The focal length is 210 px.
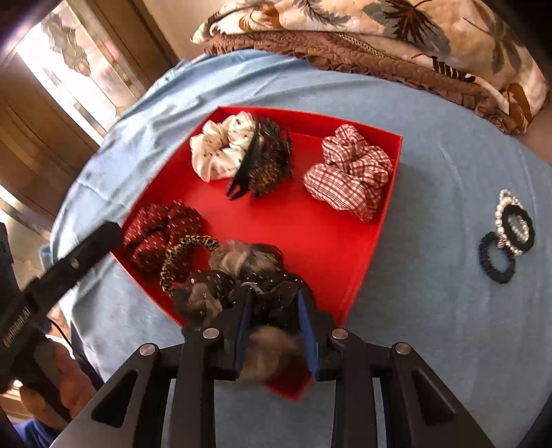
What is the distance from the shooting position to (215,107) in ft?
1.021

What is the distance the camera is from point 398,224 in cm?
16.3

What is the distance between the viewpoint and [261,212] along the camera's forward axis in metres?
0.196

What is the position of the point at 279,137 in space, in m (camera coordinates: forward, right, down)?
(0.187, 0.007, -0.096)

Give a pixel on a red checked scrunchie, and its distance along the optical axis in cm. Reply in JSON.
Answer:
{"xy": [348, 172], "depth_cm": 16.2}

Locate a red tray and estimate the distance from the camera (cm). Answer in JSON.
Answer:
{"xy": [310, 234], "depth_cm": 17.6}

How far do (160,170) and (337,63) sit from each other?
0.368 metres

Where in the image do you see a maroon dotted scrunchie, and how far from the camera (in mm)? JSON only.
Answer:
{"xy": [159, 231], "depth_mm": 183}

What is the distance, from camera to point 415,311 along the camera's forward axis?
0.432ft

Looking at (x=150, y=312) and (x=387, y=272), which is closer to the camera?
(x=387, y=272)

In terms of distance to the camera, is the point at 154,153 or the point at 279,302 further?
the point at 154,153

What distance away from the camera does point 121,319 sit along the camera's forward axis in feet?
0.599

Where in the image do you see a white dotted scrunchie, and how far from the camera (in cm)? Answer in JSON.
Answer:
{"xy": [220, 148], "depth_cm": 21.4}

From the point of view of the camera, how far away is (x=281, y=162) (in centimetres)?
18.5

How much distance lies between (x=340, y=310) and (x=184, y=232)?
0.149 meters

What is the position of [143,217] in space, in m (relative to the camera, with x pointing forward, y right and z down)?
(0.191, -0.135, -0.022)

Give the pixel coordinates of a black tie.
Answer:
[514, 224]

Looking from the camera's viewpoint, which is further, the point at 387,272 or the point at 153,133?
the point at 153,133

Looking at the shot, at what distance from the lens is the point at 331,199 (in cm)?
15.8

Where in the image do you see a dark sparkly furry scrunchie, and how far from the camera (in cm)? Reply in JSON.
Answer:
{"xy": [265, 310], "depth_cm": 10.4}

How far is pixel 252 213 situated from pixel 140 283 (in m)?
0.124

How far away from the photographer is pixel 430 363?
109 millimetres

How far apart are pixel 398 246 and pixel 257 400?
0.170 meters
